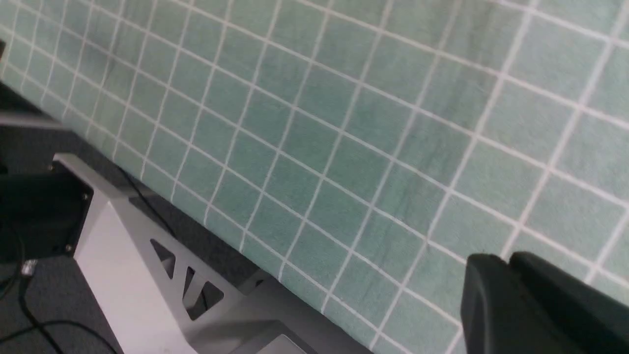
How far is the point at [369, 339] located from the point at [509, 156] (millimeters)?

Straight line: 174 mm.

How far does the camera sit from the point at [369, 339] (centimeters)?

Approximately 35.0 cm.

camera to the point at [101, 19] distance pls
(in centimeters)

About 48.8 cm from the camera.

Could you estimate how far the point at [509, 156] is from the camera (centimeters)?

Looks like 29.6 cm.

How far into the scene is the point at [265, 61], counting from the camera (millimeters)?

The camera is 387 mm from the point at [265, 61].

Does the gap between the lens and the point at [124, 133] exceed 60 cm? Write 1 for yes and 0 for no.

0

